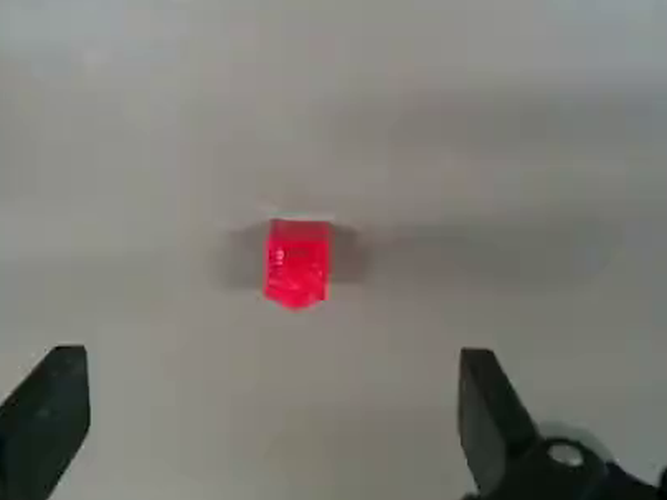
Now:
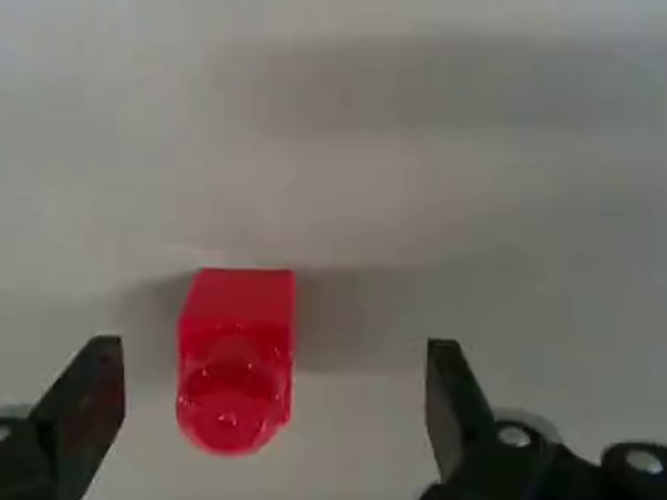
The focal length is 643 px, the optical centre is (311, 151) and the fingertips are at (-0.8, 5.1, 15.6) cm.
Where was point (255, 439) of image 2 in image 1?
[313, 298]
